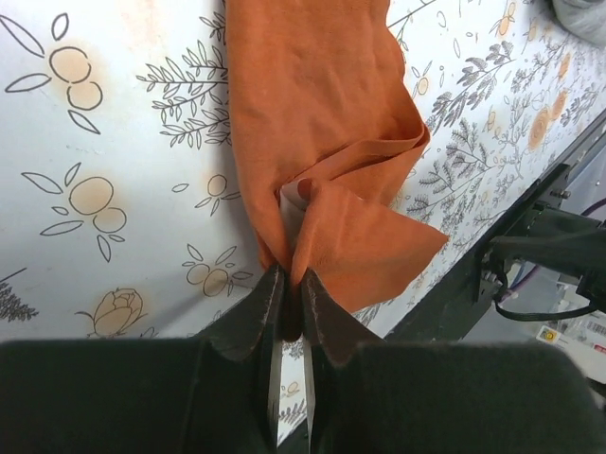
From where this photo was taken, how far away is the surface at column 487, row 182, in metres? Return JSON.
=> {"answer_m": 0.302}
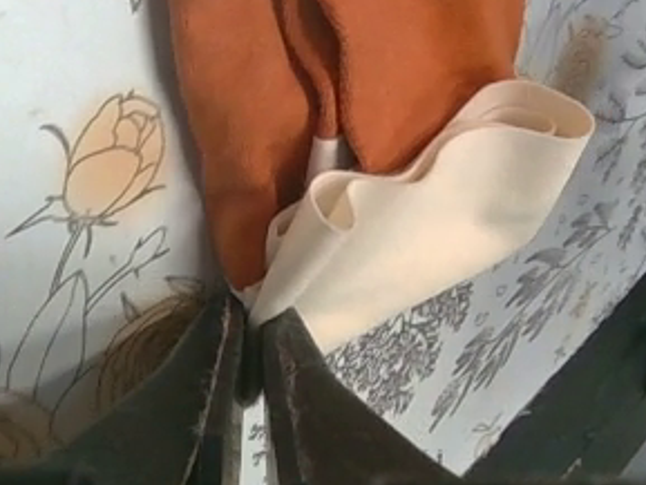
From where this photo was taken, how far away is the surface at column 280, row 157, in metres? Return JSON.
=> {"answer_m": 0.138}
